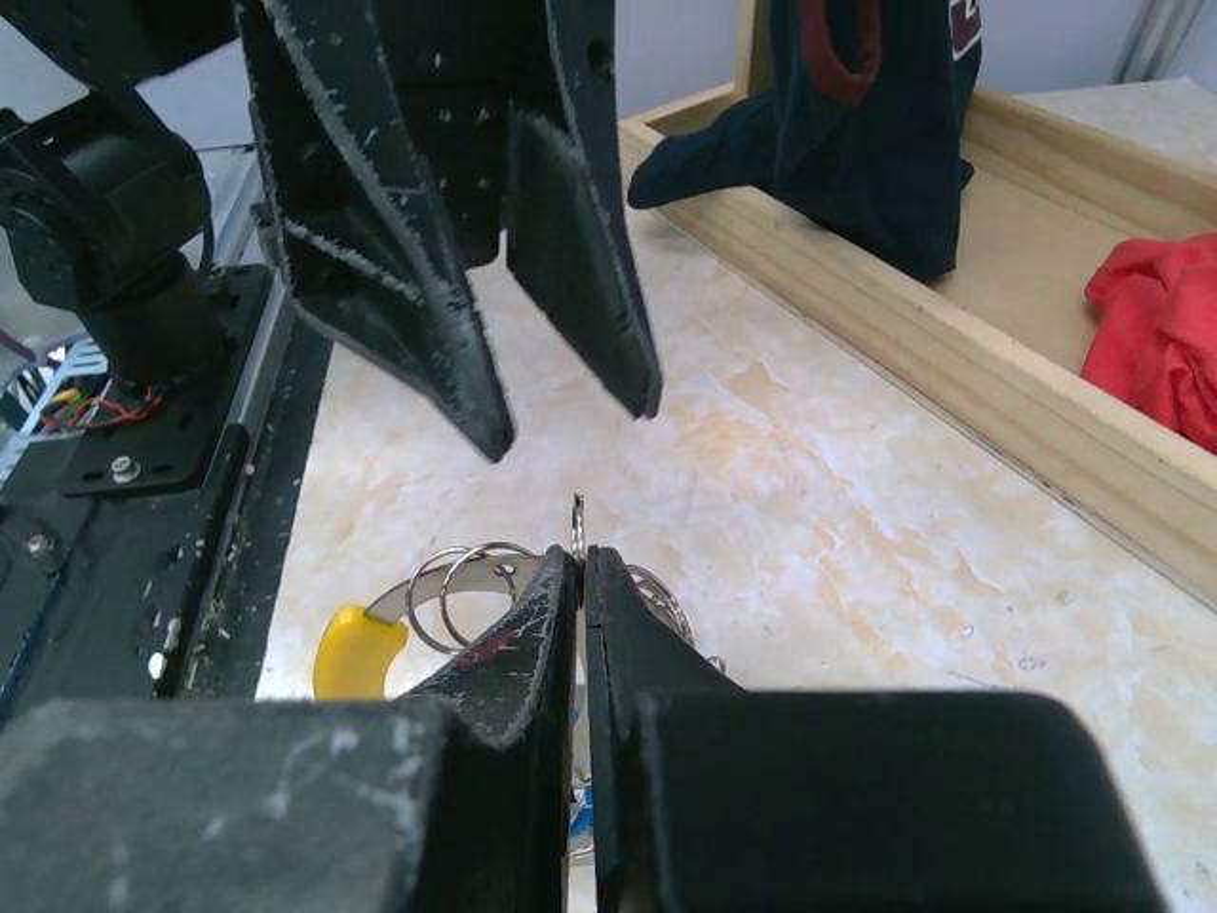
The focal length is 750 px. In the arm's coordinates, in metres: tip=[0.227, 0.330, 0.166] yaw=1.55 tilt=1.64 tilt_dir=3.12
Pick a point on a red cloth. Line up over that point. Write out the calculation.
Red cloth: pixel (1151, 356)
Spot straight below the gripper: (608, 827)
Offset right in the image ≈ 0.249 m
Offset up in the image ≈ 0.176 m
Image right, in the arm's axes = (cos(yaw), sin(yaw)) = (cos(1.55), sin(1.55)) = (0.021, 1.000)
Image up, in the arm's axes = (-sin(yaw), cos(yaw)) = (-1.000, 0.021)
Move = offset right · image right + offset up · image up = 0.249 · (0.021, 1.000) + 0.176 · (-1.000, 0.021) = (-0.171, 0.253) m
Target = tip + move = (0.227, 0.330) + (-0.171, 0.253) = (0.056, 0.583) m
Length of the move = √((-0.171)² + 0.253²) = 0.305 m
Lined up already (within 0.02 m)? 0.305 ≥ 0.02, so no
